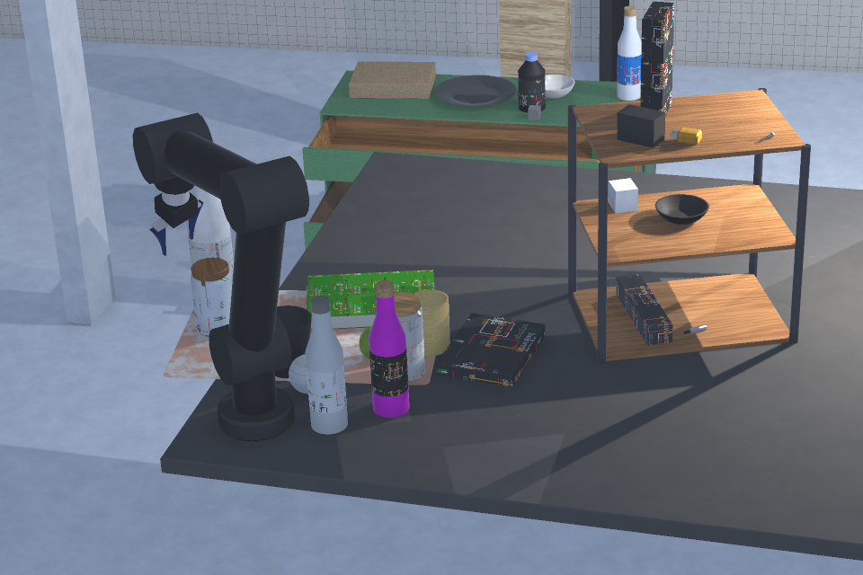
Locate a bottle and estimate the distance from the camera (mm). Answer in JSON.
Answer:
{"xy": [388, 356], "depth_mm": 2980}

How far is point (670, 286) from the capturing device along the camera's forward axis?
11.074 feet

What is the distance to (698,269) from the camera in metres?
3.446

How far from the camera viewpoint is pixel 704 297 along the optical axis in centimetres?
333.2

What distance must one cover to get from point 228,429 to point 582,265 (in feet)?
2.699

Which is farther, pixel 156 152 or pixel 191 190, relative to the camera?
pixel 191 190

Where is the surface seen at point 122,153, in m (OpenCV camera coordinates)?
(-0.926, -0.403, 5.570)

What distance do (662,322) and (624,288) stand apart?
0.440 feet

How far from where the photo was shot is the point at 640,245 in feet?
10.262

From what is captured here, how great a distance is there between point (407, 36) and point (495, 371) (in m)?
3.215

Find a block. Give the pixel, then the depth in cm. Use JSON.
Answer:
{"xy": [623, 195], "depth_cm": 322.4}

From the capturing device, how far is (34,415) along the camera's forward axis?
4286mm

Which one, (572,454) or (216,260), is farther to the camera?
(216,260)

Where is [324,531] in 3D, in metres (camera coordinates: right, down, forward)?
(-0.221, 0.505, 3.847)

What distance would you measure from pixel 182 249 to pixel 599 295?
2.129m

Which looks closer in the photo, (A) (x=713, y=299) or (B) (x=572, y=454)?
(B) (x=572, y=454)

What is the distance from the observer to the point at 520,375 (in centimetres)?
313.5

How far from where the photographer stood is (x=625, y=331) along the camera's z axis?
3236 millimetres

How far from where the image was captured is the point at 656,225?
3193 millimetres
